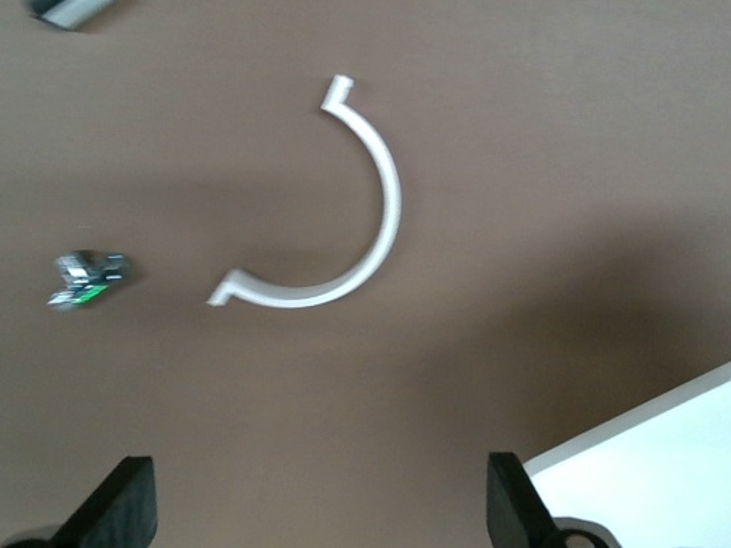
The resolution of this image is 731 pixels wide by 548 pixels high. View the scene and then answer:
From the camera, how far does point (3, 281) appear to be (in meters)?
0.445

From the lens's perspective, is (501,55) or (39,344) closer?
(501,55)

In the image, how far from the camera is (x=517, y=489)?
130 millimetres

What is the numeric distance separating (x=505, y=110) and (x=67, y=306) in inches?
14.60

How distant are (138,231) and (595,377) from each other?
38.5 centimetres

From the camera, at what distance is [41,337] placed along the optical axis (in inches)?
18.09

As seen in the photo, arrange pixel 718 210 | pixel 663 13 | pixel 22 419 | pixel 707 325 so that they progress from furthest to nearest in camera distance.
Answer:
pixel 22 419 → pixel 707 325 → pixel 718 210 → pixel 663 13

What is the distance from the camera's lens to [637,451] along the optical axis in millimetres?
244

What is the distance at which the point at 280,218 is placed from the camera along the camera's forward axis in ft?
1.403

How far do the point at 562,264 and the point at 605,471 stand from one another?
0.714ft

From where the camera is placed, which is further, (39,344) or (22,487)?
(22,487)

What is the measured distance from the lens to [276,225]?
42.9 cm

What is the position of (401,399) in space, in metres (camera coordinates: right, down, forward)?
(0.030, 0.104, 0.474)

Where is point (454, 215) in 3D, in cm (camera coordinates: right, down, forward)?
(6.7, -4.5, 42.6)

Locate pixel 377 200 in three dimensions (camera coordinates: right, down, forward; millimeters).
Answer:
(9, -55, 423)

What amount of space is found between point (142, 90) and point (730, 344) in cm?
49.7

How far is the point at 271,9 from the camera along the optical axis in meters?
0.383

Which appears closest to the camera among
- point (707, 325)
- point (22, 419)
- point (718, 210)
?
point (718, 210)

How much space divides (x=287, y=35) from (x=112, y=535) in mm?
347

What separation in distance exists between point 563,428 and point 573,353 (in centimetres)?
7.0

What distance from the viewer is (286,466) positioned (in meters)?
0.494

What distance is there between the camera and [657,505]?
0.253 m
